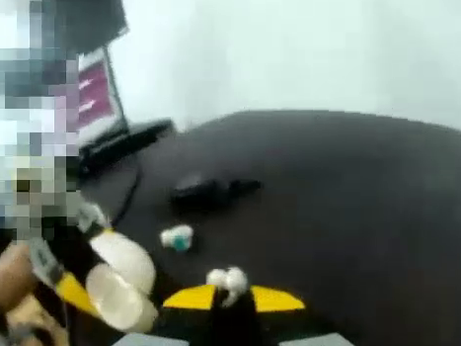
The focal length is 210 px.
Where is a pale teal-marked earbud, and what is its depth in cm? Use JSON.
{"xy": [177, 238], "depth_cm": 16.8}
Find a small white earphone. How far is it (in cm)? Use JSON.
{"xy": [228, 281], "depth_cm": 11.2}
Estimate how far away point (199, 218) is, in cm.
21.0
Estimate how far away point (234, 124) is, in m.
0.599
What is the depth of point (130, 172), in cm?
41.7
